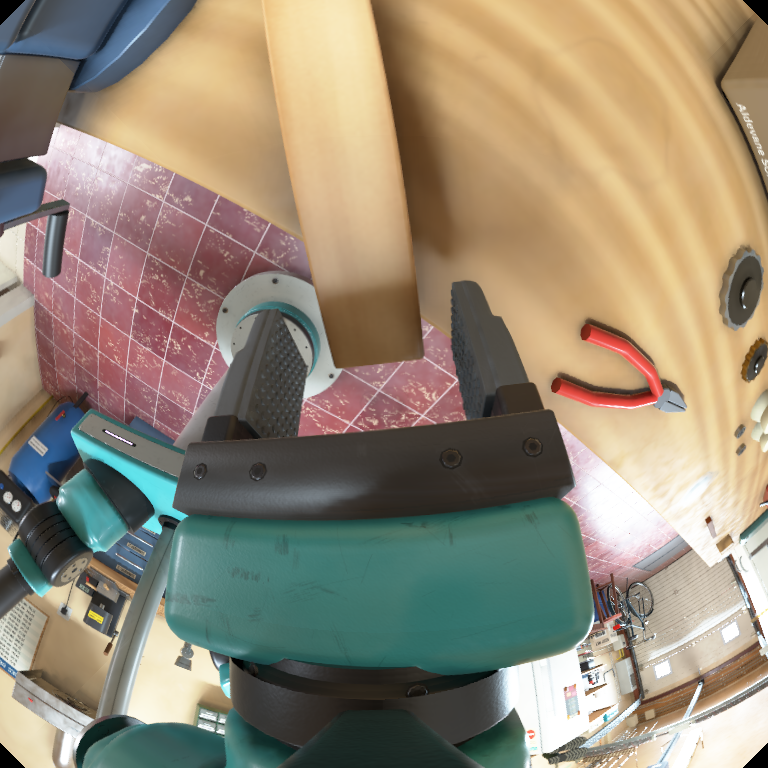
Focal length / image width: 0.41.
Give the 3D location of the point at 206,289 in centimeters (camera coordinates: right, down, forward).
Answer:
(-69.6, -37.1, 107.1)

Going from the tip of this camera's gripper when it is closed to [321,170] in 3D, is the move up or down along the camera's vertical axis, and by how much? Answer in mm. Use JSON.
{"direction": "up", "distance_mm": 52}

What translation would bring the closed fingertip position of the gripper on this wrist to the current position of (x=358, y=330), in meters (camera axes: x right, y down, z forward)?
(-0.005, 0.001, -0.002)

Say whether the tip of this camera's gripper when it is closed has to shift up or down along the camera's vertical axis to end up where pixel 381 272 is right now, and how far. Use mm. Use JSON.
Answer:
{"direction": "up", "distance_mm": 19}

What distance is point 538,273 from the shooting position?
166 mm

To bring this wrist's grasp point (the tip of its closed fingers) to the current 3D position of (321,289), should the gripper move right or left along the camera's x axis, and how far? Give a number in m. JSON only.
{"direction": "left", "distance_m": 0.019}

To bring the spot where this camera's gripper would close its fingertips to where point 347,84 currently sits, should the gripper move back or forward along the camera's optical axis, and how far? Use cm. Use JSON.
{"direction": "back", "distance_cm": 5.6}

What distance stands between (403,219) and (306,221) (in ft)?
0.115

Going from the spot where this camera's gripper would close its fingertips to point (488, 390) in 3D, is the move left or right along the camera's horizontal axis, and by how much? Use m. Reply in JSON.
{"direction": "right", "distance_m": 0.033}

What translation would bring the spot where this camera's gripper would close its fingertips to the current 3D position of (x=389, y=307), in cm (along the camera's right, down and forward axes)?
(0.8, -0.7, -0.8)

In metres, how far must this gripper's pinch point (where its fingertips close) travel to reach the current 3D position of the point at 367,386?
1.177

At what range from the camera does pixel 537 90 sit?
104 millimetres

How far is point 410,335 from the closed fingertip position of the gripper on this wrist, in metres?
0.017

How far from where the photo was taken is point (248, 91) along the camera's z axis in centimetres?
10.9

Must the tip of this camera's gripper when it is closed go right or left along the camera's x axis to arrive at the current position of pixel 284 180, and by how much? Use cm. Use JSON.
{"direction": "left", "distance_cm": 4.8}

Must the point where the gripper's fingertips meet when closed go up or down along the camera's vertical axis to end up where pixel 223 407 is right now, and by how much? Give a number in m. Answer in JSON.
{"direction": "down", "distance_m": 0.030}

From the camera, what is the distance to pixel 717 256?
0.446 feet

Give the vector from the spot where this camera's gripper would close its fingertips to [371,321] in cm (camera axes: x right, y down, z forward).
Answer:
(0.1, -0.2, -0.5)

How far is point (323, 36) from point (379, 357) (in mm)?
134

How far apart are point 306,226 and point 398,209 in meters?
0.034
